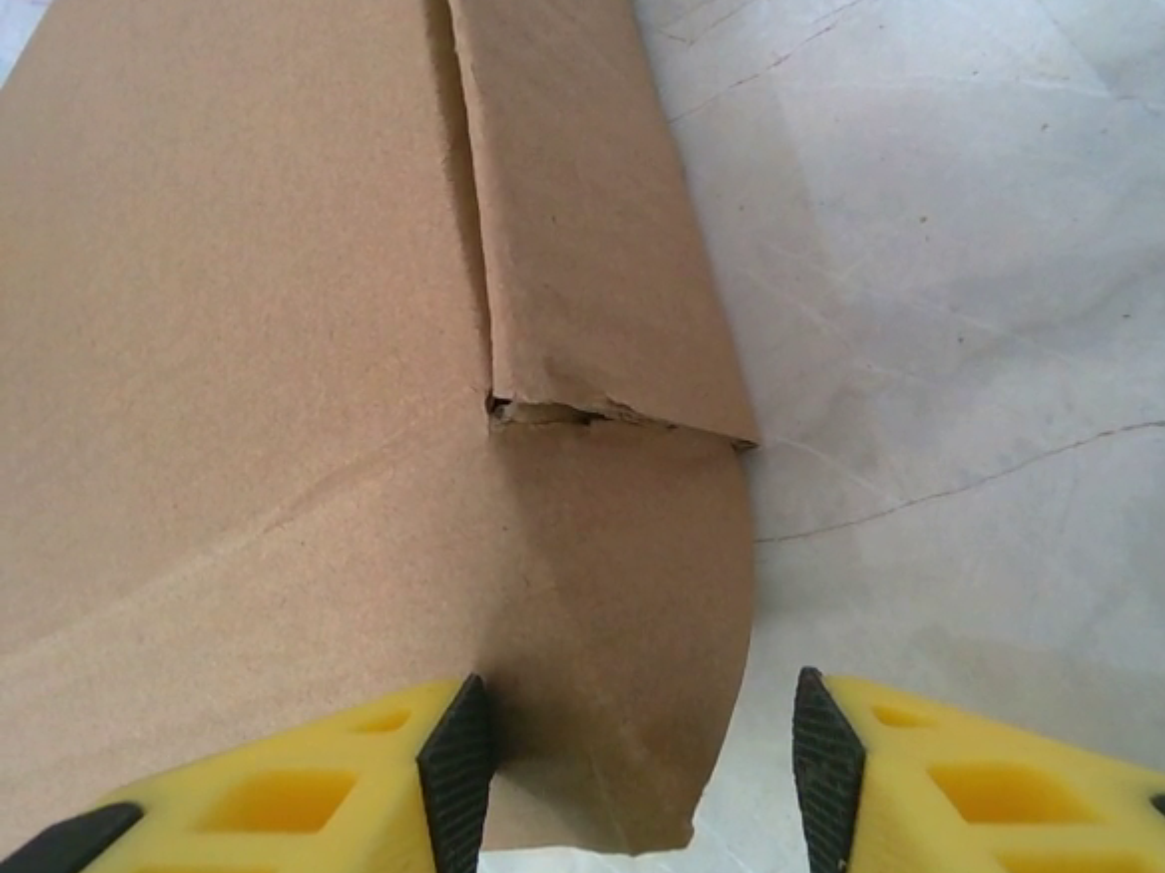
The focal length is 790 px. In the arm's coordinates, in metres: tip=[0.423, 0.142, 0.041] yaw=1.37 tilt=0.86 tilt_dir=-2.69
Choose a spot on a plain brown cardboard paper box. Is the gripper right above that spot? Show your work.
Plain brown cardboard paper box: at (330, 220)
Where the gripper would land: (641, 718)
Error right in the picture ≈ -0.037 m
Error up in the picture ≈ 0.066 m
Picture right, in the arm's axes = (cos(yaw), sin(yaw)) = (cos(1.37), sin(1.37)) = (0.199, 0.980)
Picture up, in the arm's axes = (-sin(yaw), cos(yaw)) = (-0.980, 0.199)
Move = error right * picture right + error up * picture up = -0.037 * (0.199, 0.980) + 0.066 * (-0.980, 0.199) = (-0.072, -0.023) m
New position = tip + move = (0.423, 0.142) + (-0.072, -0.023) = (0.351, 0.119) m
Distance to move = sqrt((-0.072)^2 + (-0.023)^2) = 0.076 m
Lined up (within 0.02 m)? 0.076 >= 0.02, so no
